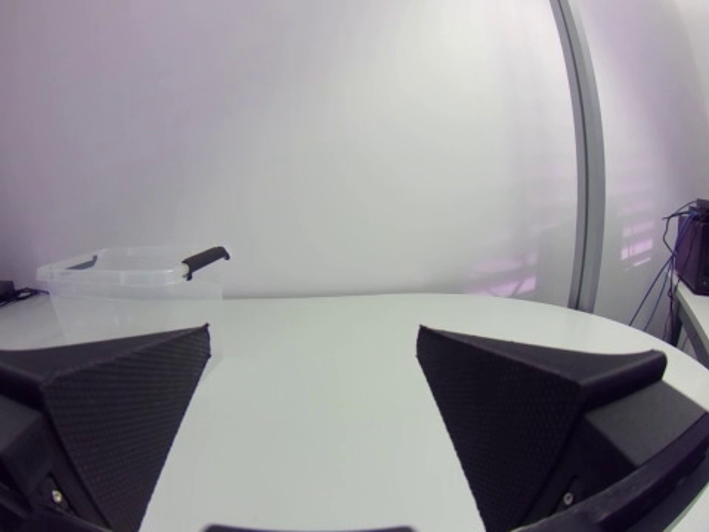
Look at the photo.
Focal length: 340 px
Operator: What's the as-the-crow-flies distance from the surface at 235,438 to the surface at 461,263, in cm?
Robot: 68.9 centimetres
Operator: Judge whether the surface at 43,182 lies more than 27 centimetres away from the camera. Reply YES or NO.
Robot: YES
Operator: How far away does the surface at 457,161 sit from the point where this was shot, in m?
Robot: 0.781 metres
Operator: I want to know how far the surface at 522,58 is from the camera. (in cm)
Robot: 71.9 centimetres
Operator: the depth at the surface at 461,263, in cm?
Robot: 84.1 centimetres
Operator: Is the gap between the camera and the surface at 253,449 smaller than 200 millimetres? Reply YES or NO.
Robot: NO
